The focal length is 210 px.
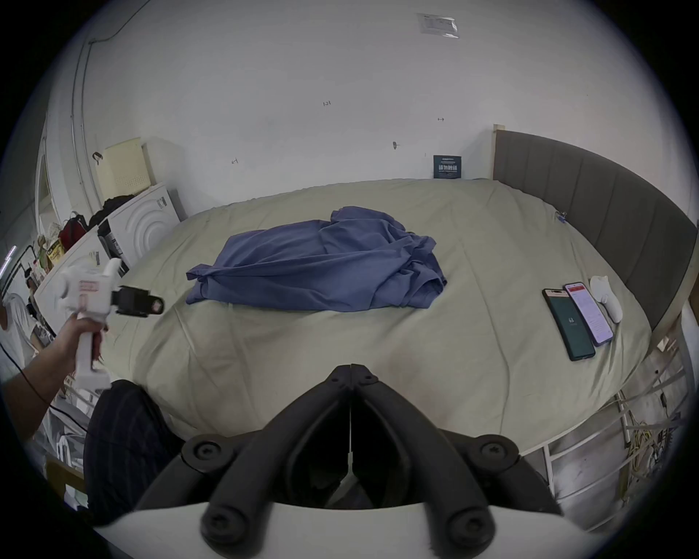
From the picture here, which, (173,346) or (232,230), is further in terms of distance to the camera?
(232,230)

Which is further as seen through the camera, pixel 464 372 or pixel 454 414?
pixel 464 372

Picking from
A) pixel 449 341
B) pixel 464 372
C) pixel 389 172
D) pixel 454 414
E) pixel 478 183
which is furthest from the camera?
pixel 389 172

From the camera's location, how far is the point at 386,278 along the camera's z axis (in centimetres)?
34.2

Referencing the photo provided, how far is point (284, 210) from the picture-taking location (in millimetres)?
789

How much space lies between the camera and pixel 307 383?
25.1 cm

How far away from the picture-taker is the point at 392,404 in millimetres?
71

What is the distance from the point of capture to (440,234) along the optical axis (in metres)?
0.482

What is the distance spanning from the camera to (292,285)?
38.8 centimetres

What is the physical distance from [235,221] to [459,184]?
1.035 meters

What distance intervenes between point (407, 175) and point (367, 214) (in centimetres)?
78.5

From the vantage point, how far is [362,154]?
3.344 ft

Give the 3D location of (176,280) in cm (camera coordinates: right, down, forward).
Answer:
(-53.6, 0.3, 49.5)

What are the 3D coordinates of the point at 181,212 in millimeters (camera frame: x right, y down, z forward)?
(-1381, -554, 1274)

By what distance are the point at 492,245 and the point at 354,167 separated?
0.909 m

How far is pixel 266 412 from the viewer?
8.69 inches

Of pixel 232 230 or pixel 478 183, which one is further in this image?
pixel 478 183

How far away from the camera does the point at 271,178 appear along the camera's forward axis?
1.123m

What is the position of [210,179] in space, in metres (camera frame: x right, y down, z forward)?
(-0.971, -0.698, 1.117)

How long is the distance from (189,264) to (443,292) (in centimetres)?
74.6

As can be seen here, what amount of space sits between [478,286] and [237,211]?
3.537 feet

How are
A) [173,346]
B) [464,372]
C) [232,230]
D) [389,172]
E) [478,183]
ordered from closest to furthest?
[464,372] → [173,346] → [232,230] → [478,183] → [389,172]

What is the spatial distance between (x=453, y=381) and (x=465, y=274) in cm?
22.1
